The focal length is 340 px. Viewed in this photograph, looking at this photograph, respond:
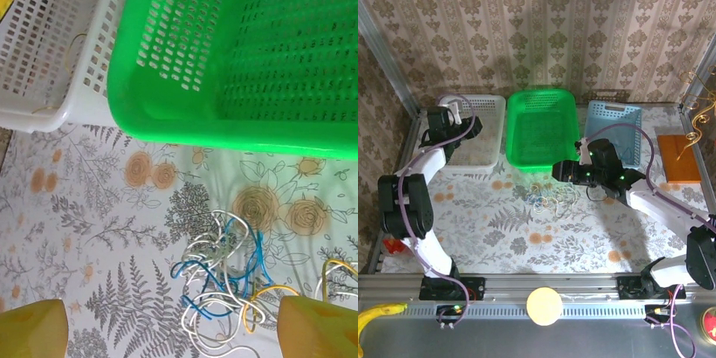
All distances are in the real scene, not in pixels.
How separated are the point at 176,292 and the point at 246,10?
0.876 ft

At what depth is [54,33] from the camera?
0.50 metres

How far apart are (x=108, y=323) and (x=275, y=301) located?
18.4 cm

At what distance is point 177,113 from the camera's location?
11.54 inches

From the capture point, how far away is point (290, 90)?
10.71 inches

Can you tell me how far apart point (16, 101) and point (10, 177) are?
6.07 inches

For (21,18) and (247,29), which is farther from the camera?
(21,18)

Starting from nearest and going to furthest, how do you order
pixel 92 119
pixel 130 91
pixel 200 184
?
pixel 130 91 → pixel 200 184 → pixel 92 119

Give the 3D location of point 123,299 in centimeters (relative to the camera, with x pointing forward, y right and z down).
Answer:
(33.9, -5.6, 12.2)

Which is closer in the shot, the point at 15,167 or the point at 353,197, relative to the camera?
the point at 353,197

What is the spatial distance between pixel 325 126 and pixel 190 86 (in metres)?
0.17

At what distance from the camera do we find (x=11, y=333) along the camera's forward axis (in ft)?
0.23

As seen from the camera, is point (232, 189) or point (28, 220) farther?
point (28, 220)

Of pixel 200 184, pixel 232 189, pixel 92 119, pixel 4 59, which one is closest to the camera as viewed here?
pixel 232 189

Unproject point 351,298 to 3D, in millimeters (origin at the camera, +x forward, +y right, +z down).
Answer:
(216, 109, 76)

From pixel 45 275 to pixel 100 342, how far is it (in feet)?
0.45

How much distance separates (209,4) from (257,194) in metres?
0.18

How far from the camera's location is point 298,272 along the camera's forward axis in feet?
0.79

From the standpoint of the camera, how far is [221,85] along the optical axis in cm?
31.7

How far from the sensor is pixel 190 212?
312mm

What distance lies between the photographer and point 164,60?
0.956 feet

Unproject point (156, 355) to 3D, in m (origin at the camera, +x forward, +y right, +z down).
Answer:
(0.298, -0.020, 0.157)

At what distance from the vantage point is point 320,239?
0.24 m
